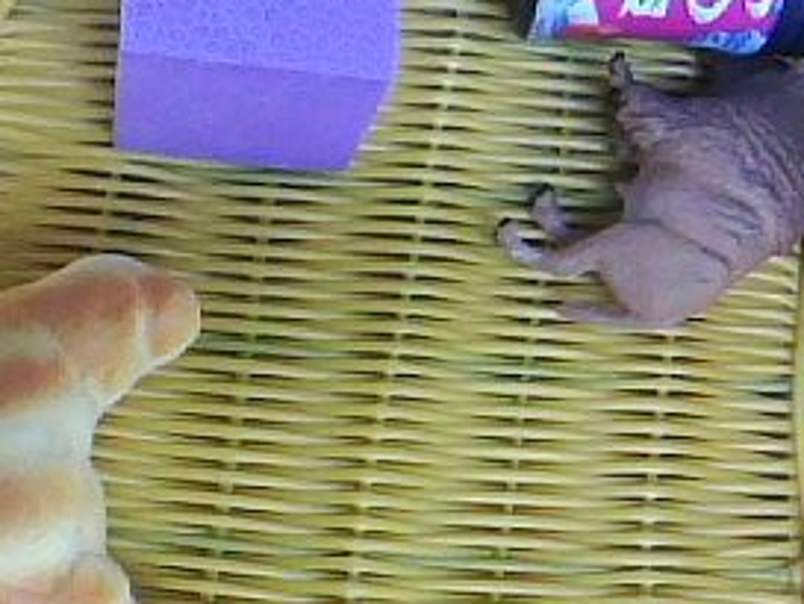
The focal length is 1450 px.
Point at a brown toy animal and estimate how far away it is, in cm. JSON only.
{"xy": [725, 187], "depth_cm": 34.5}
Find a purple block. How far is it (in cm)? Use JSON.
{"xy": [260, 1], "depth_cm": 31.4}
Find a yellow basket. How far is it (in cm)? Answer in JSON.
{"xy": [746, 596], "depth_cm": 34.6}
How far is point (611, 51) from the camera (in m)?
0.382
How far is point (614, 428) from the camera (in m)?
0.356
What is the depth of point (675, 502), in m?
0.352
